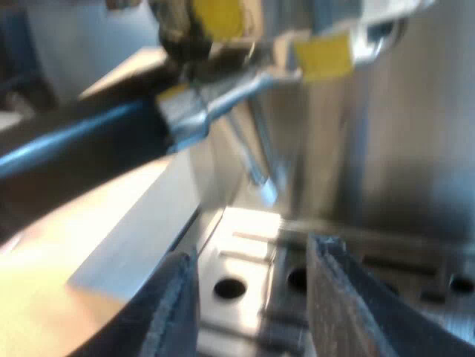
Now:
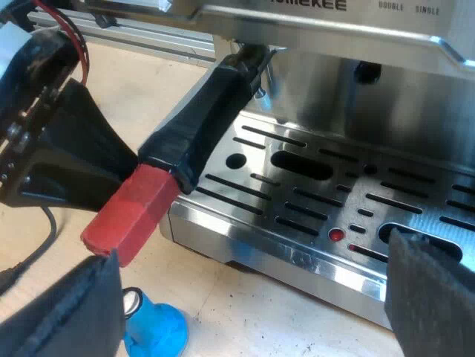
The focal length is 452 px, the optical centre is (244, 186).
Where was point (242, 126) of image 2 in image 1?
[234, 233]
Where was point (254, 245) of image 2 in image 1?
out of view
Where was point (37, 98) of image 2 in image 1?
out of view
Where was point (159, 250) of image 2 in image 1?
out of view
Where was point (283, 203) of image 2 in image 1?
out of view
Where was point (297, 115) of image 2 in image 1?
[318, 209]
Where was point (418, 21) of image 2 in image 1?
out of view
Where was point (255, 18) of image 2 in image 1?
out of view
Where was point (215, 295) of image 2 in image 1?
out of view
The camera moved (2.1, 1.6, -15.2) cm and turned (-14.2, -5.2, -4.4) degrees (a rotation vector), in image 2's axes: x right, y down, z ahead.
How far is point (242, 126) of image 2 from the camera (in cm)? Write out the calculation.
In image 1: (234, 233)
Lens distortion: small
Without the rotation = (234, 233) rotated by (14.2, 5.2, 4.4) degrees = (276, 121)
Shift in x = 276 − 242 = 34 px
Pixels from centre = 276 − 244 = 32 px
Depth = (focal length × move right − pixels from centre × move ahead) / shift = (452 × 2.1 − 32 × (-15.2)) / 34 = (949.2 − (-486.4)) / 34 = 1435.6 / 34 = 42.2 cm
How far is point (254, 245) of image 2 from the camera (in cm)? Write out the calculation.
In image 1: out of view, so can't triangulate
Estimated depth ≈ 34.8 cm
